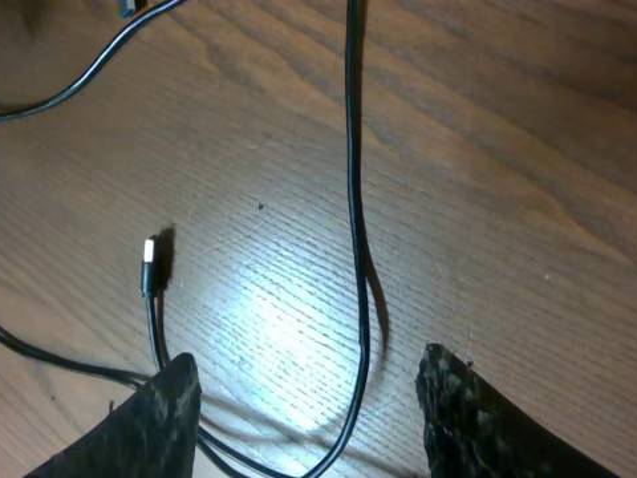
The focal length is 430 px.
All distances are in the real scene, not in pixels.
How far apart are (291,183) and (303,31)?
0.070 meters

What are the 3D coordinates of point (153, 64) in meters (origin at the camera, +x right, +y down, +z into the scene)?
(-0.087, -0.092, 0.222)

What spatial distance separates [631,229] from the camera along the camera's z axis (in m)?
0.172

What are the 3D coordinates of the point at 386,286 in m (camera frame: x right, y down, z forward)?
(0.032, 0.022, 0.204)

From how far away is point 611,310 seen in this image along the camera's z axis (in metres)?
0.178

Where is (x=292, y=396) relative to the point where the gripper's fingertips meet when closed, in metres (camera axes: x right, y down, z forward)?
(-0.009, 0.049, 0.133)

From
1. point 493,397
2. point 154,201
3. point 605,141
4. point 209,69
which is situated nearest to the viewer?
point 493,397

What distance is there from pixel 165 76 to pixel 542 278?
8.05 inches

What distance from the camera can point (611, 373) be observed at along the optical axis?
0.597ft

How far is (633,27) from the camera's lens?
162 mm

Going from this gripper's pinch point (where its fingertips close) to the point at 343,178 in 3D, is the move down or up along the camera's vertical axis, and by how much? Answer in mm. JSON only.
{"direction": "up", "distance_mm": 63}

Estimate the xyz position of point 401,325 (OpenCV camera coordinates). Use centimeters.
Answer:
(3.9, 4.1, 20.5)

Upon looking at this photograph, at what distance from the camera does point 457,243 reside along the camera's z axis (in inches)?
7.55

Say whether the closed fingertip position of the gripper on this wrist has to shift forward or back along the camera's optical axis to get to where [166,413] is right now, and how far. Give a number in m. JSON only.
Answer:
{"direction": "back", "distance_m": 0.019}

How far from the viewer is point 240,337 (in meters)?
0.231

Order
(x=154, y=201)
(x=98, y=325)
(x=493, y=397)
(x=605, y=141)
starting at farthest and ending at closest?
1. (x=98, y=325)
2. (x=154, y=201)
3. (x=605, y=141)
4. (x=493, y=397)

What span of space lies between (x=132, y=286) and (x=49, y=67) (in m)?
0.136

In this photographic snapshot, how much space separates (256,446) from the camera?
23.9 cm

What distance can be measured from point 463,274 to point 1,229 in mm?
286

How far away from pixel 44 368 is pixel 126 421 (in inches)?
10.82

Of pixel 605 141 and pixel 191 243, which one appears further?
pixel 191 243

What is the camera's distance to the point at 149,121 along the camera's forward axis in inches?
8.97

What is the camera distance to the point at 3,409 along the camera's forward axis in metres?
0.301

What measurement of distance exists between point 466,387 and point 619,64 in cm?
15.4

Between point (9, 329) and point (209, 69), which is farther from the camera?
point (9, 329)

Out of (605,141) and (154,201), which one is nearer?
(605,141)

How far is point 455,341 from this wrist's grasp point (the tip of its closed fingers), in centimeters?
12.4
